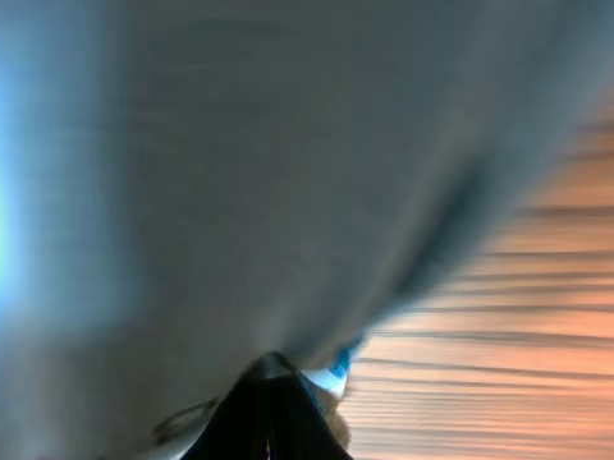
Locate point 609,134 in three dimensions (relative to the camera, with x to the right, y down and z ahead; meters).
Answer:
(0.048, -0.015, 0.070)

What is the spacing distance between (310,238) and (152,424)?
0.275ft

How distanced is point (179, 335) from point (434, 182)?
0.071 m

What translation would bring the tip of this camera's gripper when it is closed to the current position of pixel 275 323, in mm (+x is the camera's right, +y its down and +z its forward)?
(2, -12, 4)

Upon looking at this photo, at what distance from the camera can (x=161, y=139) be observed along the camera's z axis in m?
0.078

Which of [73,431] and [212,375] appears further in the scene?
[73,431]

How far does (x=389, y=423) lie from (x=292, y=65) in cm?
9.2

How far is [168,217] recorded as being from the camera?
3.42 inches

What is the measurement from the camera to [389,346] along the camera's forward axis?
0.319 ft

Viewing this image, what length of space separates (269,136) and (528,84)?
0.140ft

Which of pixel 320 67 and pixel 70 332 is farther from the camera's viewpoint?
pixel 70 332

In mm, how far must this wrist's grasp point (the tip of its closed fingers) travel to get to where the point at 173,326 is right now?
28

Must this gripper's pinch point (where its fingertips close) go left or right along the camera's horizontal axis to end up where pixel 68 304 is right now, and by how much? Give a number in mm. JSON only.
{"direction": "left", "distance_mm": 53}

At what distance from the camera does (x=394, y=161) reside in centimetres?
7.7

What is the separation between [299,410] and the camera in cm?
6.7

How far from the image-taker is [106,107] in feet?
0.246

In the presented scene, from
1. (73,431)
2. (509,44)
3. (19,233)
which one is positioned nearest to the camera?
(509,44)

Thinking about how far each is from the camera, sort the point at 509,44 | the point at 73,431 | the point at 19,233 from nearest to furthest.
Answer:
the point at 509,44, the point at 19,233, the point at 73,431

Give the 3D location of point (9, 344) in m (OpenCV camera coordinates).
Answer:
(-0.085, 0.033, 0.111)

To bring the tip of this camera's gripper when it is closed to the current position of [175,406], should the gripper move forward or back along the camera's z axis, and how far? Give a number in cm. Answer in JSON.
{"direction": "forward", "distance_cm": 2.3}

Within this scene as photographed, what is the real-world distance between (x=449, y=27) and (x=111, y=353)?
0.358 feet

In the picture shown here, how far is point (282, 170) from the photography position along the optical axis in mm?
79

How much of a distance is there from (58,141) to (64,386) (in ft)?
0.261

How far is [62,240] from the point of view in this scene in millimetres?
92

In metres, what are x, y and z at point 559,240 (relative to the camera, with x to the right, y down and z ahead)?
(0.046, 0.002, 0.079)

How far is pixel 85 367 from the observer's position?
114 mm
